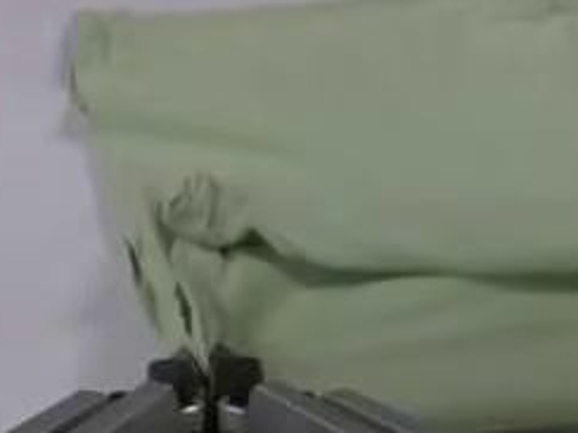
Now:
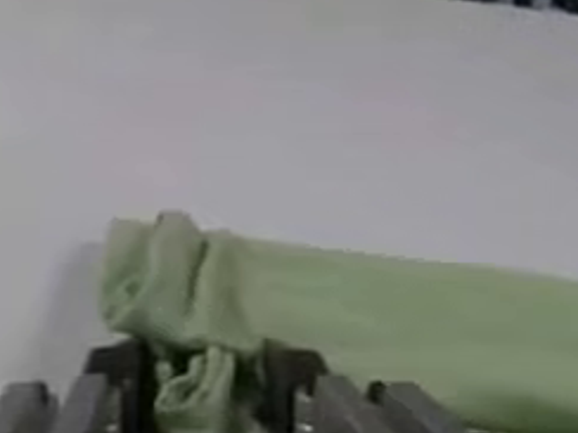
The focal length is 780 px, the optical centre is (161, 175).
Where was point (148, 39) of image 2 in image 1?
[32, 11]
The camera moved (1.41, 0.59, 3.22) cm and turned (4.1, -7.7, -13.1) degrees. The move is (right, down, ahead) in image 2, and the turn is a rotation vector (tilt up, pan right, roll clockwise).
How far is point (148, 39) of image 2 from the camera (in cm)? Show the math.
Match in image 1: (32, 11)
Lens distortion: small
Without the rotation = (32, 11) rotated by (-4.1, 7.7, 13.1) degrees = (171, 57)
Parallax in x = 171 - 148 = 23 px
Pixels from centre = 171 - 161 = 10 px
Depth = (focal length * move right - pixels from centre * move ahead) / parallax = (780 * 1.41 - 10 * 3.22) / 23 = (1099.8 - 32.2) / 23 = 1067.6 / 23 = 46.4 cm
